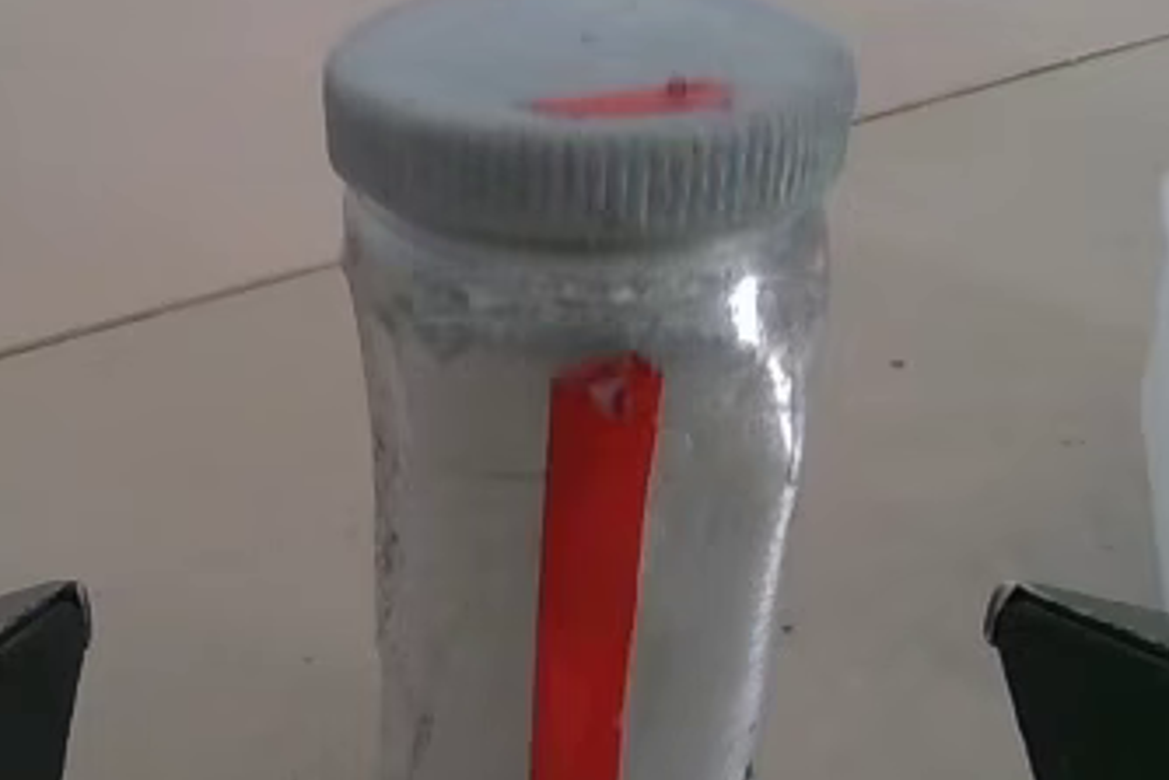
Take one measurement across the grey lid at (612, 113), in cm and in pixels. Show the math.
Actual span ≈ 4.7 cm
Endpoints: (327, 113), (852, 113)
Span in the image = 852 - 327 = 525 px
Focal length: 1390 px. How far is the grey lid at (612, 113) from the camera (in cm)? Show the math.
Depth = focal length × actual span / span in the image = 1390 × 4.7 / 525 = 12.4 cm
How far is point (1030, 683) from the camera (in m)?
0.10
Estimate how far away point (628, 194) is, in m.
0.12
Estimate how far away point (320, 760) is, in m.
0.21
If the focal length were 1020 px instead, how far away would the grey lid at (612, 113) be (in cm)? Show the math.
Depth = focal length × actual span / span in the image = 1020 × 4.7 / 525 = 9.1 cm
